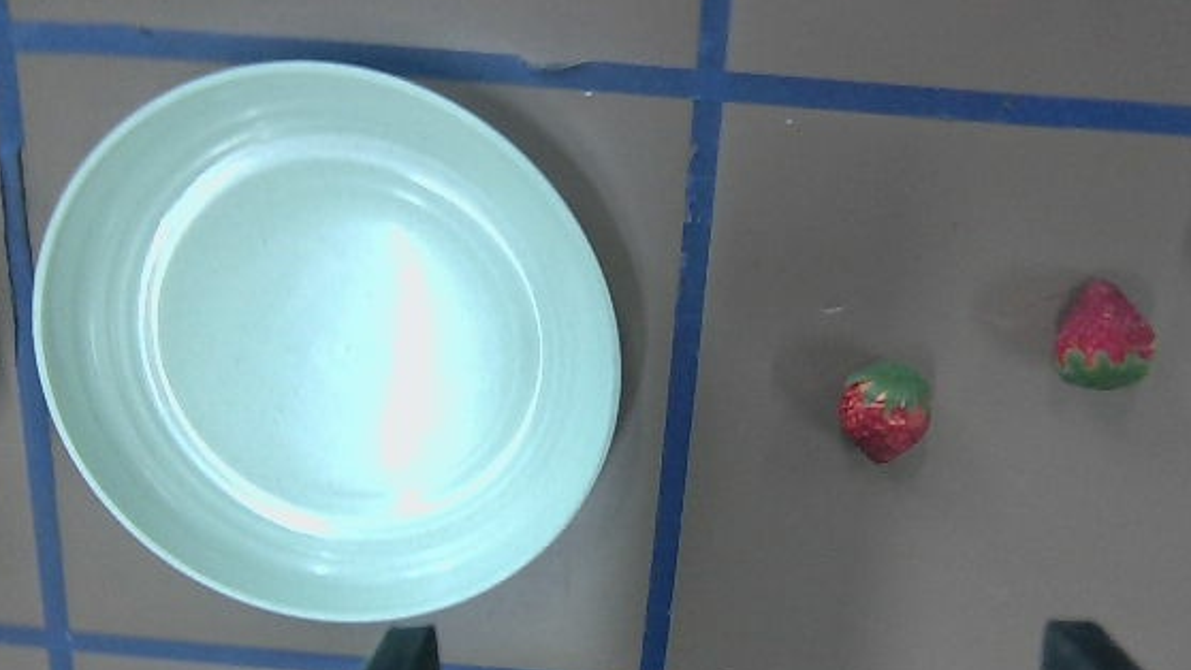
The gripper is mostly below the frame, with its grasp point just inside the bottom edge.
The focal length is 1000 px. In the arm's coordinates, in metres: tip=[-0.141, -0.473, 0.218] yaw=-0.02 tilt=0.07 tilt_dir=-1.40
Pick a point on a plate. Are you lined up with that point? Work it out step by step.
Plate: at (323, 318)
Going straight down, the gripper lands at: (701, 355)
Offset right in the image ~ -0.133 m
Offset up in the image ~ 0.017 m
Image right, in the arm's axes = (cos(yaw), sin(yaw)) = (cos(-0.02), sin(-0.02)) = (1.000, -0.020)
Image up, in the arm's axes = (-sin(yaw), cos(yaw)) = (0.020, 1.000)
Move = offset right * image right + offset up * image up = -0.133 * (1.000, -0.020) + 0.017 * (0.020, 1.000) = (-0.133, 0.020) m
Target = tip + move = (-0.141, -0.473) + (-0.133, 0.020) = (-0.274, -0.453) m
Length of the move = sqrt((-0.133)**2 + 0.020**2) = 0.134 m
Lined up (within 0.02 m)? 0.134 >= 0.02, so no
